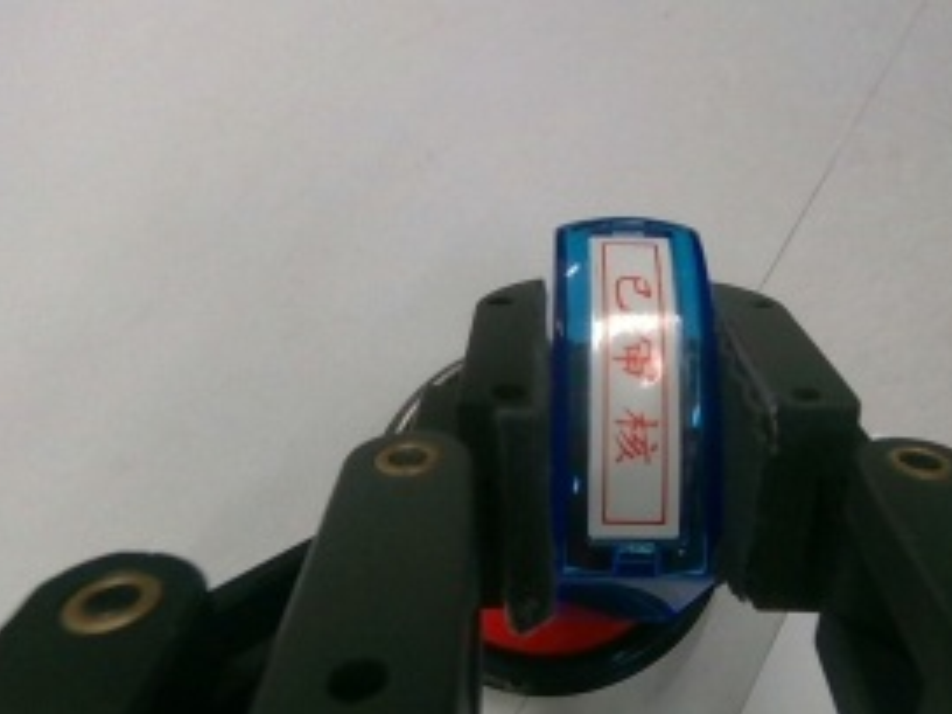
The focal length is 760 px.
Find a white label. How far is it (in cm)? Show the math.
Position in the image: (635, 425)
Edges: (635, 239), (635, 537)
Size in the image = 537 − 239 = 298 px
True size ≈ 4.2 cm
Depth = focal length × true size / size in the image = 760 × 4.2 / 298 = 10.7 cm
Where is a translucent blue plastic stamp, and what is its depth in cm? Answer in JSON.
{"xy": [635, 470], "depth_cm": 9.9}
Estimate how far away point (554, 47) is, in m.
0.202
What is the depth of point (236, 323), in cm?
16.8
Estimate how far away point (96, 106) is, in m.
0.189
